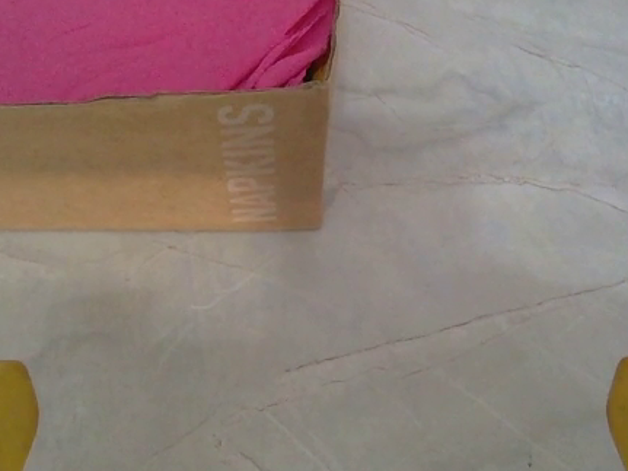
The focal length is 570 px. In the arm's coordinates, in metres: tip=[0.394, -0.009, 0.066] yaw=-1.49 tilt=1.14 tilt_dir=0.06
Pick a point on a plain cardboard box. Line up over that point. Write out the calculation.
Plain cardboard box: at (188, 159)
Where the gripper would land: (307, 463)
Error right in the picture ≈ -0.030 m
Error up in the picture ≈ 0.057 m
Picture right, in the arm's axes = (cos(yaw), sin(yaw)) = (cos(-1.49), sin(-1.49)) = (0.081, -0.997)
Picture up, in the arm's axes = (-sin(yaw), cos(yaw)) = (0.997, 0.081)
Move = error right × picture right + error up × picture up = -0.030 × (0.081, -0.997) + 0.057 × (0.997, 0.081) = (0.054, 0.035) m
Goal = tip + move = (0.394, -0.009) + (0.054, 0.035) = (0.448, 0.026) m
Distance to move = √(0.054² + 0.035²) = 0.064 m
Lined up before moving (within 0.02 m)? 0.064 ≥ 0.02, so no
